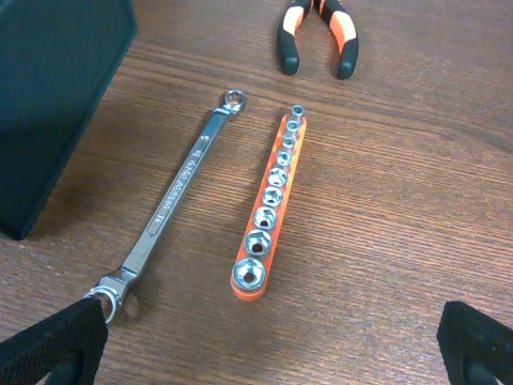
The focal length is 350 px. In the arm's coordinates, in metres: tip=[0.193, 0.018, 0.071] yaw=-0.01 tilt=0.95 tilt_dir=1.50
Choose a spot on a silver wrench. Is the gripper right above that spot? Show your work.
Silver wrench: at (117, 282)
Going straight down, the gripper lands at: (257, 349)
Gap right in the picture: about -0.069 m
Gap up in the picture: about 0.028 m
Picture right, in the arm's axes = (cos(yaw), sin(yaw)) = (cos(-0.01), sin(-0.01)) = (1.000, -0.010)
Picture up, in the arm's axes = (-sin(yaw), cos(yaw)) = (0.010, 1.000)
Move = gap right * picture right + gap up * picture up = -0.069 * (1.000, -0.010) + 0.028 * (0.010, 1.000) = (-0.069, 0.029) m
New position = tip + move = (0.193, 0.018) + (-0.069, 0.029) = (0.124, 0.047) m
Distance to move = sqrt((-0.069)^2 + 0.029^2) = 0.075 m
Lined up (within 0.02 m)? 0.075 >= 0.02, so no
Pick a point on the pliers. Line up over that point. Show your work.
Pliers: at (335, 16)
Going straight down, the gripper lands at: (257, 349)
Gap right in the picture: about 0.055 m
Gap up in the picture: about 0.242 m
Picture right, in the arm's axes = (cos(yaw), sin(yaw)) = (cos(-0.01), sin(-0.01)) = (1.000, -0.010)
Picture up, in the arm's axes = (-sin(yaw), cos(yaw)) = (0.010, 1.000)
Move = gap right * picture right + gap up * picture up = 0.055 * (1.000, -0.010) + 0.242 * (0.010, 1.000) = (0.057, 0.241) m
New position = tip + move = (0.193, 0.018) + (0.057, 0.241) = (0.250, 0.259) m
Distance to move = sqrt(0.057^2 + 0.241^2) = 0.248 m
Lined up before the move (within 0.02 m)? 0.248 >= 0.02, so no
